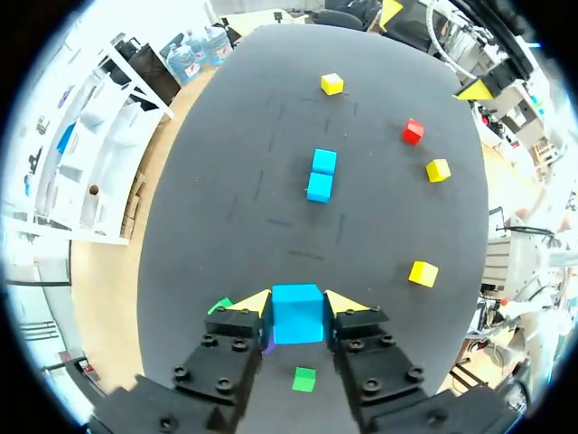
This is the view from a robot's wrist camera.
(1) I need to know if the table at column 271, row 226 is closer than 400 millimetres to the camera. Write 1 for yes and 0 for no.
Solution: 1
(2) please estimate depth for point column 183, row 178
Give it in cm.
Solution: 29.3 centimetres.
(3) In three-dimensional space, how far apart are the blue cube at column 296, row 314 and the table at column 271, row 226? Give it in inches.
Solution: 7.2 inches.
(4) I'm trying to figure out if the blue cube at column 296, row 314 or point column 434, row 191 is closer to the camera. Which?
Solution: The blue cube at column 296, row 314.
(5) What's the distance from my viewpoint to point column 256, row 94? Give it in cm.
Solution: 31.2 centimetres.
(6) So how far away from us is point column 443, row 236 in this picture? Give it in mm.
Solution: 252 millimetres.
